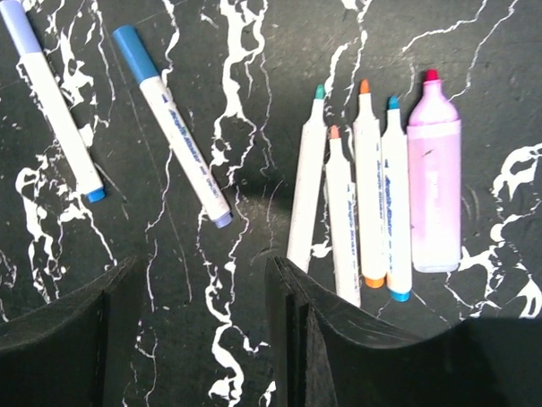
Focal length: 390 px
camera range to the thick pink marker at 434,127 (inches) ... 7.3
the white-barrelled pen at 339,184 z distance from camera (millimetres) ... 210
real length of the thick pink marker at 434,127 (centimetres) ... 10.2
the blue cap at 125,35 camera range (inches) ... 8.2
